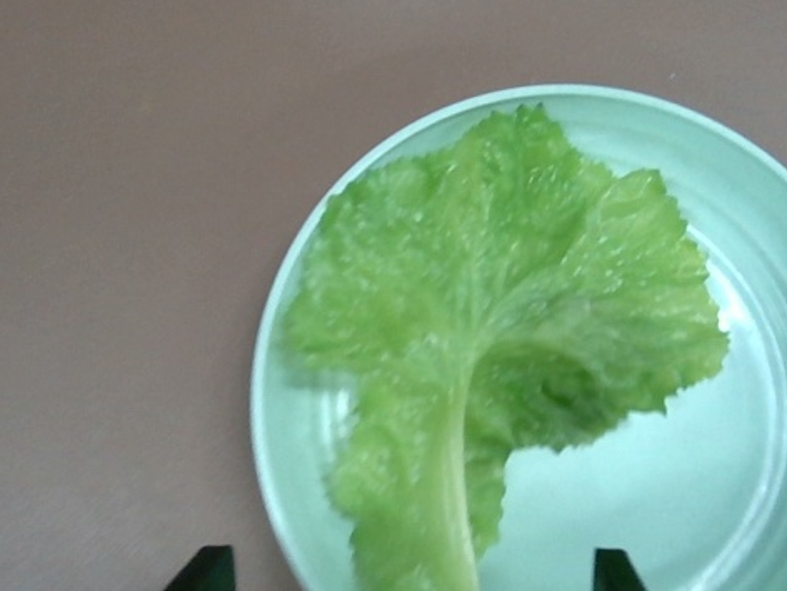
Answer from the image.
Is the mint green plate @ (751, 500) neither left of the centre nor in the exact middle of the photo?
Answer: yes
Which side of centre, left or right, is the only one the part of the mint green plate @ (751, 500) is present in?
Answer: right
